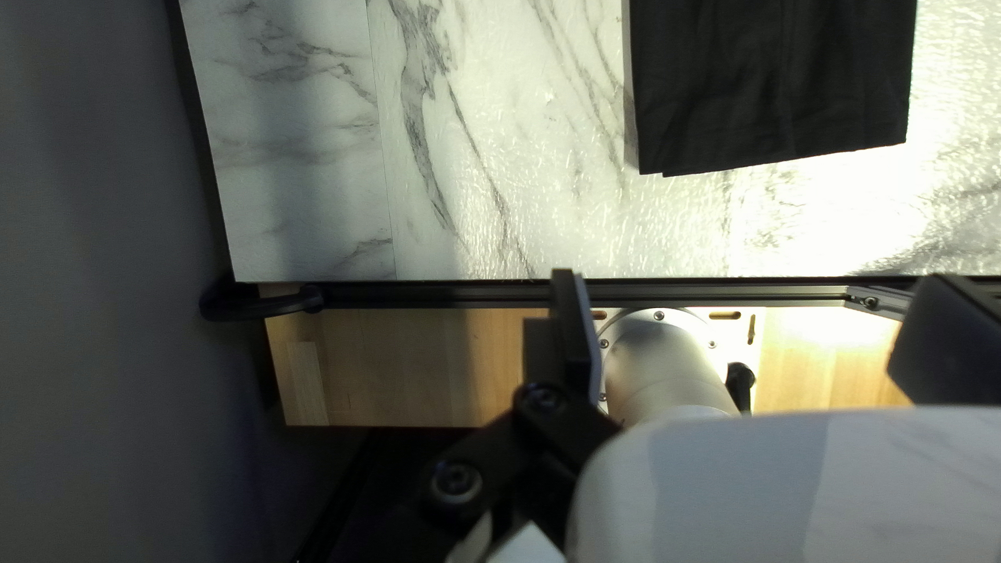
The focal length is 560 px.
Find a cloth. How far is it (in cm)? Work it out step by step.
Pixel: (773, 77)
Edge pixels: (633, 88), (909, 88)
Size in the image = 909 - 633 = 276 px
Real size ≈ 20.2 cm
Distance = focal length · real size / size in the image = 560 · 20.2 / 276 = 41.0 cm
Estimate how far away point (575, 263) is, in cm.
50.3
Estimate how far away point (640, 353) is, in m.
0.444
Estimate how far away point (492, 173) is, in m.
0.483
